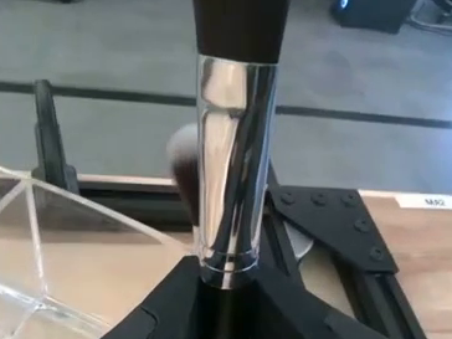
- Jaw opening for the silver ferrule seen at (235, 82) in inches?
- Probably around 0.5 inches.
